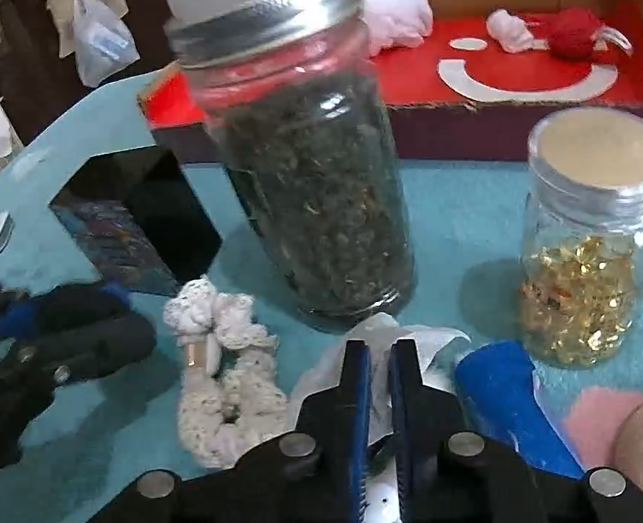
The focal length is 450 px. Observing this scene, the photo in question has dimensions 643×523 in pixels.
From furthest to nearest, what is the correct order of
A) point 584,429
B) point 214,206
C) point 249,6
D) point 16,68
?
point 16,68 → point 214,206 → point 584,429 → point 249,6

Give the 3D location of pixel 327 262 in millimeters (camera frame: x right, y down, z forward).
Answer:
(2, 0, 154)

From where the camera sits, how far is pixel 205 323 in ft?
0.568

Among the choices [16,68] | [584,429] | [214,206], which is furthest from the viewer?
[16,68]

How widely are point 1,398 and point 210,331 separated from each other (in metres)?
0.091

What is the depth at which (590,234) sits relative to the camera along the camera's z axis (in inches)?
3.90

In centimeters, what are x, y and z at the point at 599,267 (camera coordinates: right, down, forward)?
(7.5, 0.2, 10.6)

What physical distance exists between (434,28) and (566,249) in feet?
1.174

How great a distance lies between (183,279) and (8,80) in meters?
1.321

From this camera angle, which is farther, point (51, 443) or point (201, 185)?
point (201, 185)

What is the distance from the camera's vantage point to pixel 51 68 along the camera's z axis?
1.171 m

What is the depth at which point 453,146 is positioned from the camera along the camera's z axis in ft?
0.744

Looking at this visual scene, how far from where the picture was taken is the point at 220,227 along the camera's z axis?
10.18 inches

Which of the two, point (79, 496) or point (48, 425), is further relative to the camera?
point (48, 425)

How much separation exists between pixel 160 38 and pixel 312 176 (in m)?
1.768

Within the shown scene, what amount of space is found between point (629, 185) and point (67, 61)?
1.586m

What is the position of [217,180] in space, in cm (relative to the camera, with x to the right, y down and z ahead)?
(-7.1, -5.3, 29.9)

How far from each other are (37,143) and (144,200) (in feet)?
1.752

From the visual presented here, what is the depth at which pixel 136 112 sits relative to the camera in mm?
485

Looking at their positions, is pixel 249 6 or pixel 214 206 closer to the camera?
pixel 249 6

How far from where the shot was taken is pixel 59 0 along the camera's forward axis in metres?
1.091

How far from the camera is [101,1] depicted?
1245mm

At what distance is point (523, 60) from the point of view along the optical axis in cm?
29.7
